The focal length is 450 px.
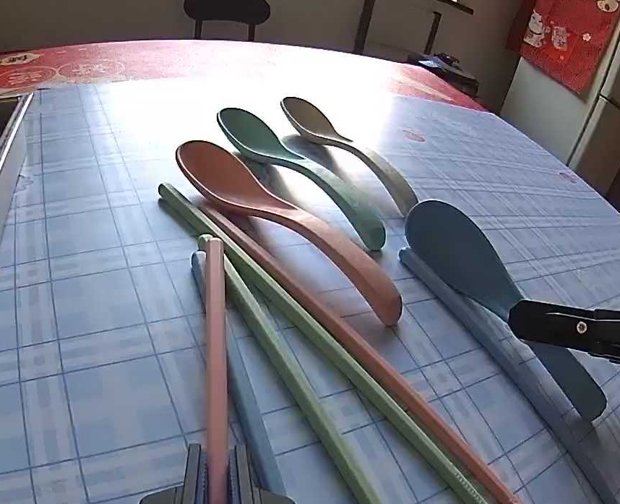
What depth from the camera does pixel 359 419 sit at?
153 millimetres

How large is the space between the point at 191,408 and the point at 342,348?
0.064m

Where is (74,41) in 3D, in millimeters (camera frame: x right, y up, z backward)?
(-613, 637, -1042)

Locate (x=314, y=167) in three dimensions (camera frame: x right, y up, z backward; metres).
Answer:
(0.004, 0.050, -0.261)

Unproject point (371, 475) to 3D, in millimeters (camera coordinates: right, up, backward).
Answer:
(23, -73, -136)

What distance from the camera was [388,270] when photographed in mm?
231

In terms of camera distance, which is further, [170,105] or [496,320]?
[170,105]

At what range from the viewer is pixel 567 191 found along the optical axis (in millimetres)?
477

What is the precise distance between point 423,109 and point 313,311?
431 mm

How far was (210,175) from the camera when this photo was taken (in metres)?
0.235

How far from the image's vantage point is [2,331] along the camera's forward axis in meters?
0.139

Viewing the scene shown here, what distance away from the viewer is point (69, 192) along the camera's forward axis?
0.220m

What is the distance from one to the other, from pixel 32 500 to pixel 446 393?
0.160 meters

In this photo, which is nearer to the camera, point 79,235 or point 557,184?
point 79,235

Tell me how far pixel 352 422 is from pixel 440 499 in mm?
43

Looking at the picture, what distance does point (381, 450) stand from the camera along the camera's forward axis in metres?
0.145

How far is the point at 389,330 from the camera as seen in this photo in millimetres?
195

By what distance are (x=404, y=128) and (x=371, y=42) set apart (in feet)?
4.266

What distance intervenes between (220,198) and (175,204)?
2.4cm

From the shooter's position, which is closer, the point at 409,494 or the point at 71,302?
the point at 409,494

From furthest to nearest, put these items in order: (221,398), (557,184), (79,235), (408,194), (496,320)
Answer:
(557,184) → (408,194) → (496,320) → (79,235) → (221,398)

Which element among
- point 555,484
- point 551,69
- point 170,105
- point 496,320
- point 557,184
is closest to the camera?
point 555,484

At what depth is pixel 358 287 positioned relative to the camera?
196 millimetres
